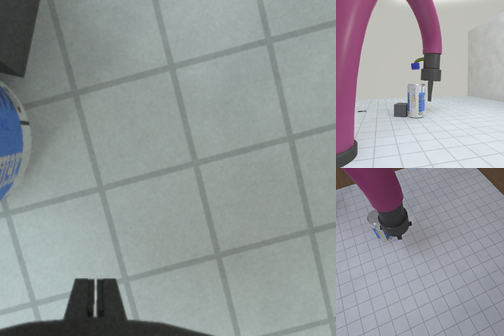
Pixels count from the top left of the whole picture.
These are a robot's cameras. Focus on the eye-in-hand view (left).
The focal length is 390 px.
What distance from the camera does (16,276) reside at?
0.173m

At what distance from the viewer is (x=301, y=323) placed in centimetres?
19.9

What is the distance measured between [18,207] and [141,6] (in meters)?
0.106

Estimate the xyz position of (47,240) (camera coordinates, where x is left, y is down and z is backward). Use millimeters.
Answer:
(56, 34, -174)

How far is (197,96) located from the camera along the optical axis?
180 millimetres

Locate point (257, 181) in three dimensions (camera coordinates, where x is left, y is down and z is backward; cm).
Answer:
(-4.0, 0.6, -18.9)

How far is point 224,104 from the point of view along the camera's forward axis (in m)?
0.183

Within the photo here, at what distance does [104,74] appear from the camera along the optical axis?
0.172m

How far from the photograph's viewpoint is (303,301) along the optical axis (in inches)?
7.82

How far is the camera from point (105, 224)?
0.178 m

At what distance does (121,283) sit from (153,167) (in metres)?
0.057

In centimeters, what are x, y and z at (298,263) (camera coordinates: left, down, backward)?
(-6.0, 4.5, -19.6)

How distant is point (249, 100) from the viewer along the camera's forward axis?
7.28 inches

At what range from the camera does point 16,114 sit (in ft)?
0.463
